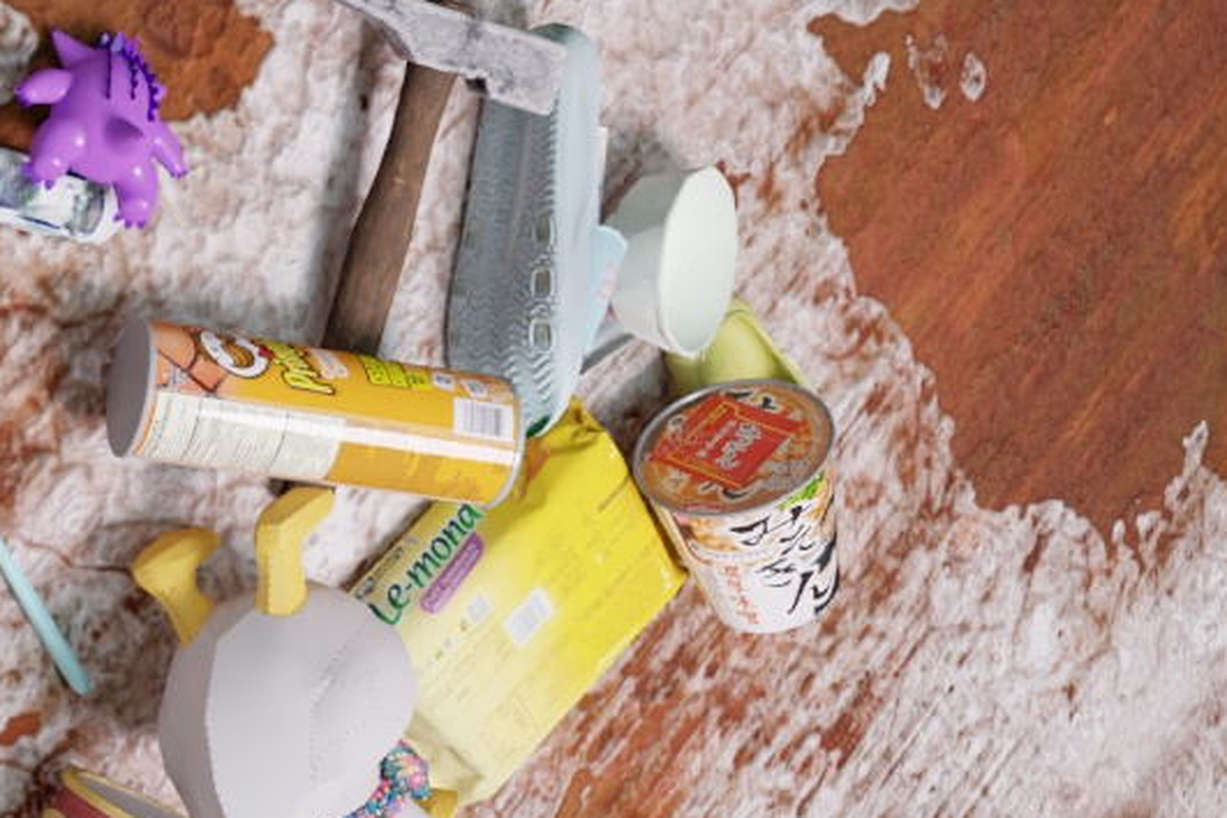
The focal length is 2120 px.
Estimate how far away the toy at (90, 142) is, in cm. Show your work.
Edges: (123, 35), (124, 227)
Real size across the line of sight ~ 9.8 cm
Apparent size = sqrt((124 - 123)**2 + (227 - 35)**2) = 192 px
Distance = focal length * real size / apparent size = 2120 * 9.8 / 192 = 108.2 cm
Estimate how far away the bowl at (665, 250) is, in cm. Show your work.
Edges: (673, 172), (674, 355)
Real size across the line of sight ~ 11.4 cm
Apparent size = sqrt((674 - 673)**2 + (355 - 172)**2) = 183 px
Distance = focal length * real size / apparent size = 2120 * 11.4 / 183 = 132.1 cm
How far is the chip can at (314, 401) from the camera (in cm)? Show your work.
Edges: (108, 380), (524, 448)
Real size across the line of sight ~ 22.7 cm
Apparent size = sqrt((524 - 108)**2 + (448 - 380)**2) = 422 px
Distance = focal length * real size / apparent size = 2120 * 22.7 / 422 = 114.0 cm
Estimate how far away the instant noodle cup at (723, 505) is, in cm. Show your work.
Edges: (740, 379), (740, 632)
Real size across the line of sight ~ 15.7 cm
Apparent size = 632 - 379 = 253 px
Distance = focal length * real size / apparent size = 2120 * 15.7 / 253 = 131.6 cm
